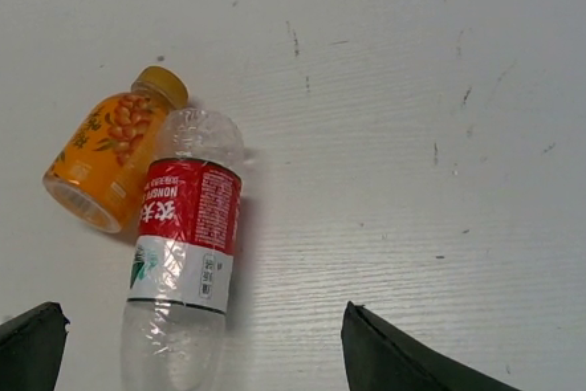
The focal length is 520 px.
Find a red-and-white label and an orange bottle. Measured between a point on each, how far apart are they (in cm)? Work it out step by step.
Red-and-white label: pixel (190, 207), depth ≈ 31.3 cm
Orange bottle: pixel (96, 178), depth ≈ 33.1 cm
Difference in the image plane ≈ 6.4 cm
Depth difference = 33.1 - 31.3 = 1.8 cm
Distance = √(difference in the image plane² + depth difference²) = √(6.4² + 1.8²) = 6.6 cm
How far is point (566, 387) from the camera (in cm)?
27.9
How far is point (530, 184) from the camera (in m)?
0.311
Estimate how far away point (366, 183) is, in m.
0.343
